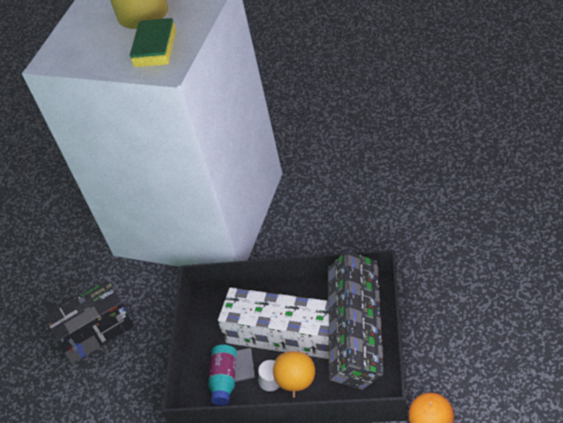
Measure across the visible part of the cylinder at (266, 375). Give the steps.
Real size ≈ 5.1 cm
Opposite edges: (264, 361), (270, 390)
Size in pixels = √((270 − 264)² + (390 − 361)²) = 30 px
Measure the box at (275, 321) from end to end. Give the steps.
Real size ≈ 19.5 cm
Opposite edges: (220, 314), (327, 329)
Size in pixels = √((327 − 220)² + (329 − 314)²) = 108 px
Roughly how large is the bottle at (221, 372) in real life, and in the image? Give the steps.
Real size ≈ 10.2 cm
Opposite edges: (219, 405), (224, 346)
Size in pixels = √((224 − 219)² + (405 − 346)²) = 59 px
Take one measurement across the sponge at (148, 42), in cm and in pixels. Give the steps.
Real size ≈ 6.3 cm
Opposite edges: (133, 44), (173, 40)
Size in pixels = √((173 − 133)² + (44 − 40)²) = 40 px
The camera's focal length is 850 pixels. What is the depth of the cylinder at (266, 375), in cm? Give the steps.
Distance = focal length × real size / size in pixels = 850 × 5.1 / 30 = 144.5 cm
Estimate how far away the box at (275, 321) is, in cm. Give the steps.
Distance = focal length × real size / size in pixels = 850 × 19.5 / 108 = 153.5 cm
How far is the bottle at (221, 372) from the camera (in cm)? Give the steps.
Distance = focal length × real size / size in pixels = 850 × 10.2 / 59 = 146.9 cm
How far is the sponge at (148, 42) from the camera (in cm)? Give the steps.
Distance = focal length × real size / size in pixels = 850 × 6.3 / 40 = 133.9 cm
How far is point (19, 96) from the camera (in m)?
2.125
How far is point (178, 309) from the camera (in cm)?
153.4
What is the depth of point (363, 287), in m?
1.440
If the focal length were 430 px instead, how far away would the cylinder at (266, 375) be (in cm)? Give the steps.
Distance = focal length × real size / size in pixels = 430 × 5.1 / 30 = 73.1 cm
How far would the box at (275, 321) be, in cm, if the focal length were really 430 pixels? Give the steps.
Distance = focal length × real size / size in pixels = 430 × 19.5 / 108 = 77.6 cm
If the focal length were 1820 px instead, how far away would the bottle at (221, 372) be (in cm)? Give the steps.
Distance = focal length × real size / size in pixels = 1820 × 10.2 / 59 = 314.6 cm
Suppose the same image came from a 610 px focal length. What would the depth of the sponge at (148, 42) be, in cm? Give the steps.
Distance = focal length × real size / size in pixels = 610 × 6.3 / 40 = 96.1 cm
